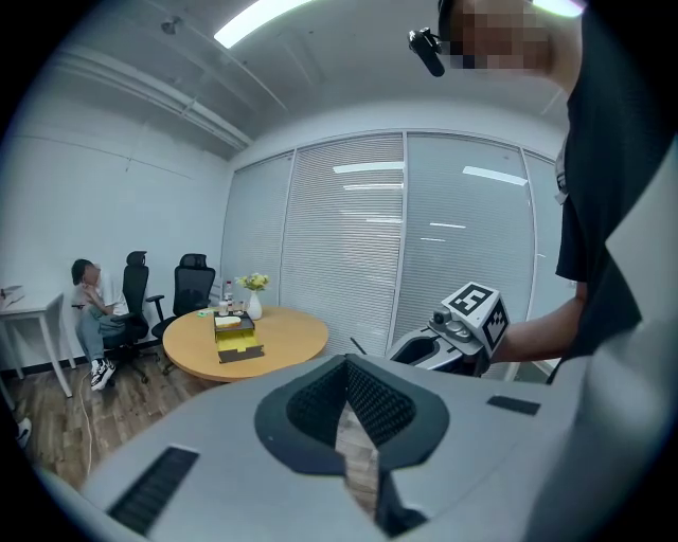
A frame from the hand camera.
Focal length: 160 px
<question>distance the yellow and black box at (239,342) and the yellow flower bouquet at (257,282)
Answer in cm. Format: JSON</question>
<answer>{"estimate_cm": 44.9}</answer>
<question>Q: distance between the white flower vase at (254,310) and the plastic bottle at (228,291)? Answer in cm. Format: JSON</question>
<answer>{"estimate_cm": 33.5}</answer>
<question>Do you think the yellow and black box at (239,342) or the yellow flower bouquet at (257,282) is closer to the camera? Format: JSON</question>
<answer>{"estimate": "yellow and black box"}</answer>
